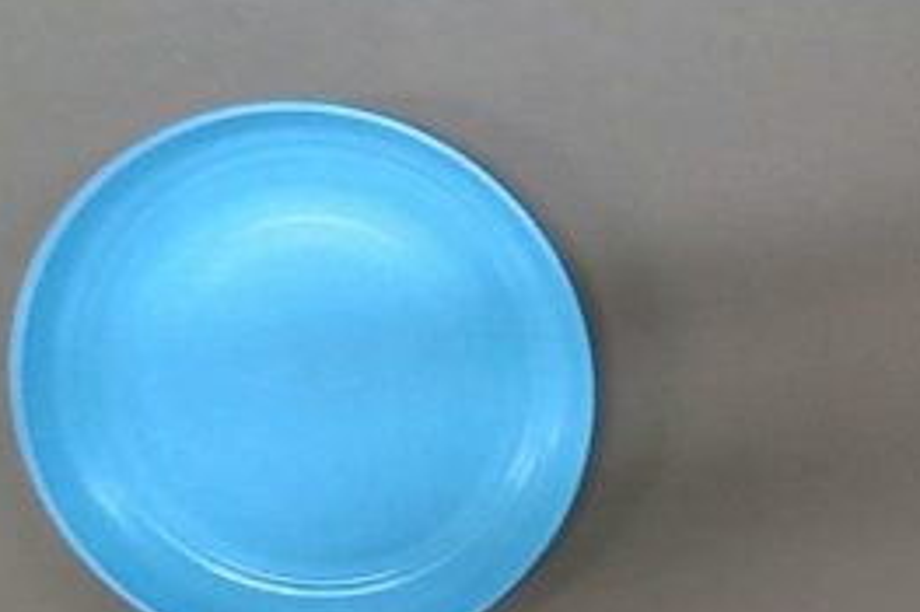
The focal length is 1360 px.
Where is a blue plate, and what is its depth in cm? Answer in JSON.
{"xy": [306, 379], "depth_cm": 47.9}
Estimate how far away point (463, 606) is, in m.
0.481
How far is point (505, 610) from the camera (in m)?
0.507
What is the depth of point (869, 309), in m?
0.482
